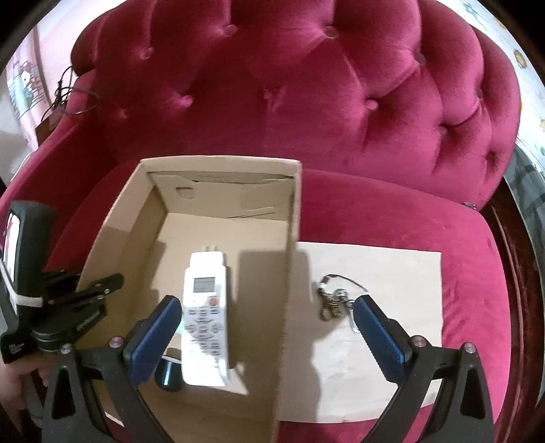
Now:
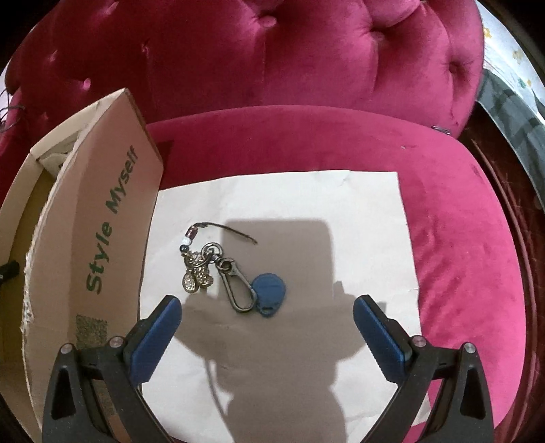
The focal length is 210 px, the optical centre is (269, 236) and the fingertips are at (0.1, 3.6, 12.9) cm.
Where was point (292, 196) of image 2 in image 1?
[385, 264]
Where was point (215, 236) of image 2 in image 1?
[342, 284]
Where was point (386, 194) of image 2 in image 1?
[433, 266]
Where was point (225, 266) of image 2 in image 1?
[350, 305]
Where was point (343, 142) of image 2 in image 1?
[411, 223]
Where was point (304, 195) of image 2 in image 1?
[391, 264]
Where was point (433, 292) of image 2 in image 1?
[449, 326]
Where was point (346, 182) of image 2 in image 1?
[413, 257]
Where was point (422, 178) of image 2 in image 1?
[454, 253]
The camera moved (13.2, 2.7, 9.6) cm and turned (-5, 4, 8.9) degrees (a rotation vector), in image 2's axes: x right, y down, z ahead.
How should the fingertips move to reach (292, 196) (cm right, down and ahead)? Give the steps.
Same point in image 1: (385, 264)
Lens distortion: too large to triangulate
Depth by eye ≈ 18.7 cm
Right of the camera = (x − centre x) × depth ÷ focal length = (292 − 269) × 18.7 ÷ 210 = 2.0 cm
Down from the camera = (y − centre y) × depth ÷ focal length = (196 − 236) × 18.7 ÷ 210 = -3.6 cm
From the fingertips = (right, down, depth) − fingertips = (2.0, -3.6, 18.7) − (0.1, 3.6, 12.9) = (1.9, -7.2, 5.8) cm
Between the fingers? no
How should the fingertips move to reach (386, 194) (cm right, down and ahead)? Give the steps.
Same point in image 1: (433, 266)
Lens distortion: too large to triangulate
Depth by eye ≈ 18.3 cm
Right of the camera ≈ 11.7 cm
Down from the camera ≈ -4.1 cm
From the fingertips = (right, down, depth) − fingertips = (11.7, -4.1, 18.3) − (0.1, 3.6, 12.9) = (11.6, -7.7, 5.4) cm
Between the fingers? no
